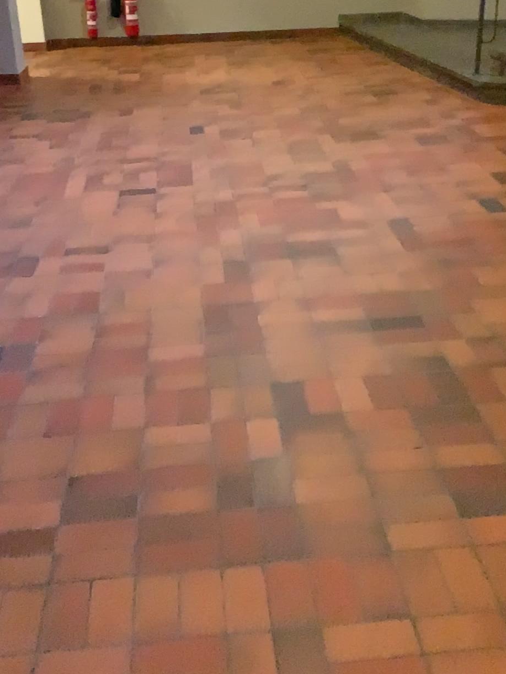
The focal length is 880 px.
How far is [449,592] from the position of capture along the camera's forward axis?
205 centimetres

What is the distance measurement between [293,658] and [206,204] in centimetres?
290

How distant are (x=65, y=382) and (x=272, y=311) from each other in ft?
2.76

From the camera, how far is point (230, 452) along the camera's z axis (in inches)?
101

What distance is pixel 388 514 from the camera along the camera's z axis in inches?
90.4

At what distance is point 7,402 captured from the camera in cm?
283

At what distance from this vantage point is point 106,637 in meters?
1.97

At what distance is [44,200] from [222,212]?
38.3 inches

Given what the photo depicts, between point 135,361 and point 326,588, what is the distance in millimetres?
1233

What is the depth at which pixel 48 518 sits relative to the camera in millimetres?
2329

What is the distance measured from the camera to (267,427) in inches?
105

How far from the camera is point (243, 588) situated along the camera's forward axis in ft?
6.85

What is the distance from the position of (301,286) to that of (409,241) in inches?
26.6

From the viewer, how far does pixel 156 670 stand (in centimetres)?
189

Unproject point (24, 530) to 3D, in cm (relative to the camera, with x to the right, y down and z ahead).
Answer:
(-58, 49, 229)

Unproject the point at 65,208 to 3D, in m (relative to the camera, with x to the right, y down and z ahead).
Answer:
(-0.96, -0.66, 4.44)

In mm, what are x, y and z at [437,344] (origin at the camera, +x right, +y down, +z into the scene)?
(642, 26, 3070)
